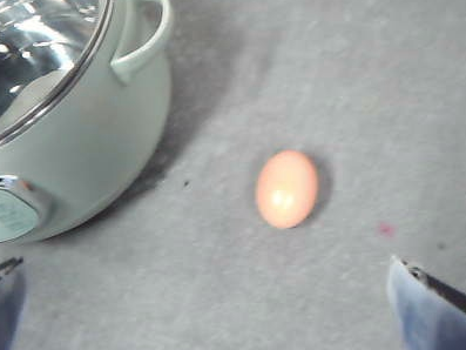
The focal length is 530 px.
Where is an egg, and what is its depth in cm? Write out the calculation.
Position in the image: (288, 177)
Edge pixels: (286, 150), (286, 227)
Apparent span = 227 - 150 = 77 px
True span ~ 5.6 cm
Depth = focal length * true span / apparent span = 530 * 5.6 / 77 = 38.5 cm
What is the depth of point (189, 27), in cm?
51.3
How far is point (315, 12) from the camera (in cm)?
48.4
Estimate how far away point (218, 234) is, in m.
0.41
